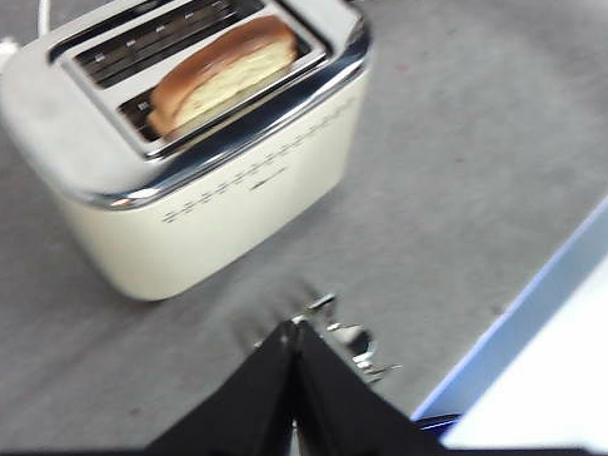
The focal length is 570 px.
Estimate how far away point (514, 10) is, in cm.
69.9
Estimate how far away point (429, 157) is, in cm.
58.6
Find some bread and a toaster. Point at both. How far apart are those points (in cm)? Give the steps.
Bread: at (257, 48), depth ≈ 35.4 cm
Toaster: at (165, 209), depth ≈ 35.7 cm
Difference across the image ≈ 11.6 cm
Depth difference = 35.7 - 35.4 = 0.3 cm
Straight-line distance = √(difference across the image² + depth difference²) = √(11.6² + 0.3²) = 11.6 cm
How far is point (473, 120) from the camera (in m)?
0.613
